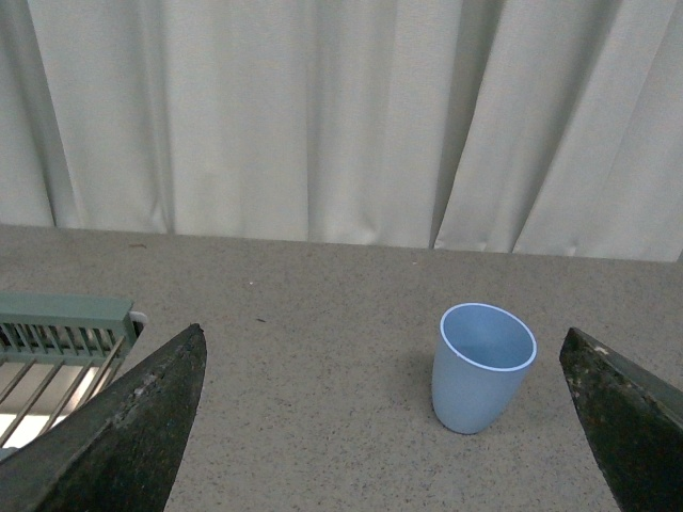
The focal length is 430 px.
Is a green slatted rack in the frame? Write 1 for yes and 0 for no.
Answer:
1
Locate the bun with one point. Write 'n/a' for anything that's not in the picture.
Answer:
n/a
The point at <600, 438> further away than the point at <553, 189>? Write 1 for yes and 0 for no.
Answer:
0
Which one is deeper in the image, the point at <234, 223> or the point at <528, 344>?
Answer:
the point at <234, 223>
